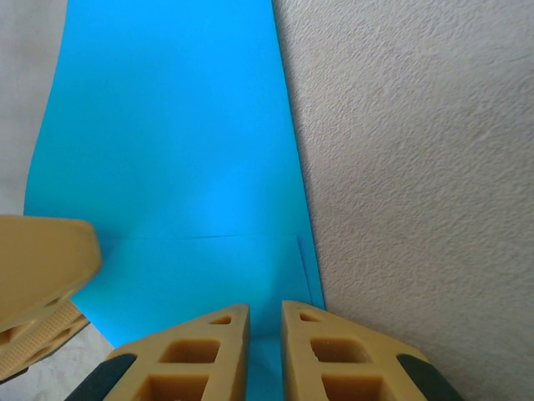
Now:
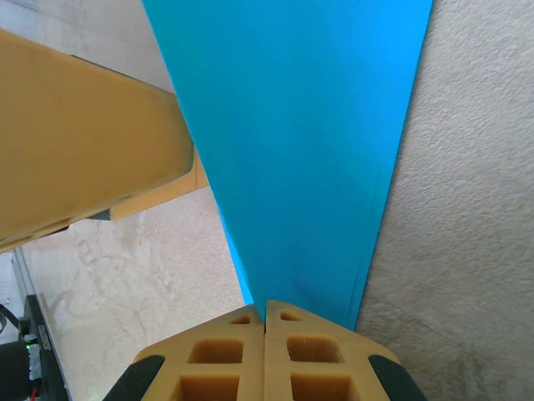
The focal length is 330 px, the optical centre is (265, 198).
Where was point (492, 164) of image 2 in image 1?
[322, 198]
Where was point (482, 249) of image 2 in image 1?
[337, 267]
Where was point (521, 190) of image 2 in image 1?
[345, 214]
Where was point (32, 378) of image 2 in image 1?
out of view
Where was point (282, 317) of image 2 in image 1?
on the gripper
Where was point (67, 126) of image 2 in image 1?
out of view
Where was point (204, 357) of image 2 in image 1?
on the gripper
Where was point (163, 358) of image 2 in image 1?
on the gripper
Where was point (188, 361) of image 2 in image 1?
on the gripper
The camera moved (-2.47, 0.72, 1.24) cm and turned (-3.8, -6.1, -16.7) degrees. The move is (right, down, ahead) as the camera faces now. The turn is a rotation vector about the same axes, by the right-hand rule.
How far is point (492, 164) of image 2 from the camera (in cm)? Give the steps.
Match in image 1: (322, 198)
Lens distortion: small
Corrected for the turn = (322, 198) rotated by (3.8, 6.1, 16.7) degrees = (359, 198)
Shift in x = 359 - 492 = -133 px
Pixels from centre = 359 - 265 = 94 px
Depth = (focal length * move right - pixels from centre * move ahead) / shift = (330 * (-2.47) - 94 * 1.24) / (-133) = (-815.1 - 116.56) / (-133) = -931.66 / (-133) = 7.0 cm
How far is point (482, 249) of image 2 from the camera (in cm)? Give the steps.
Match in image 1: (337, 267)
Lens distortion: small
Corrected for the turn = (337, 267) rotated by (3.8, 6.1, 16.7) degrees = (353, 269)
Shift in x = 353 - 482 = -129 px
Pixels from centre = 353 - 265 = 88 px
Depth = (focal length * move right - pixels from centre * move ahead) / shift = (330 * (-2.47) - 88 * 1.24) / (-129) = (-815.1 - 109.12) / (-129) = -924.22 / (-129) = 7.2 cm
